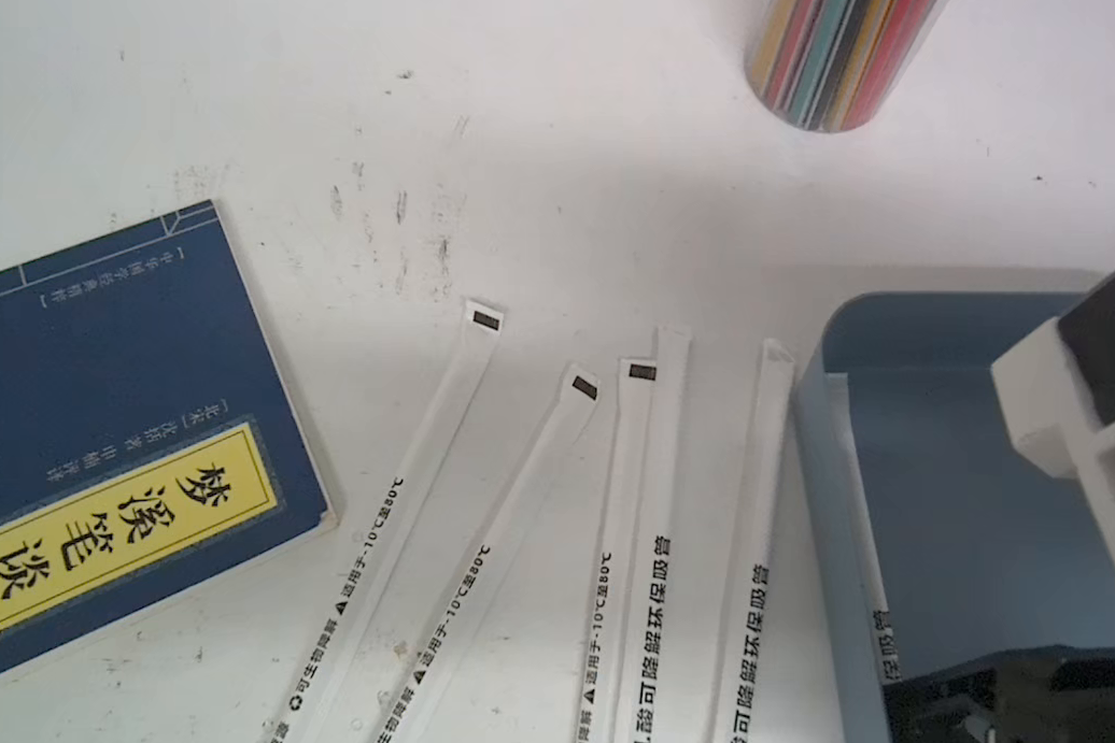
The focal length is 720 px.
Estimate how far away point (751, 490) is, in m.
0.26
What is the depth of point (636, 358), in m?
0.28
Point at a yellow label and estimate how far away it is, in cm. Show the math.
Position in the image: (97, 536)
Opposite edges: (89, 488), (127, 573)
Apparent size = √((127 - 89)² + (573 - 488)²) = 93 px
Physical size ≈ 2.9 cm
Depth = focal length · physical size / apparent size = 720 · 2.9 / 93 = 22.5 cm
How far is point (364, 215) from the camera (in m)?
0.29
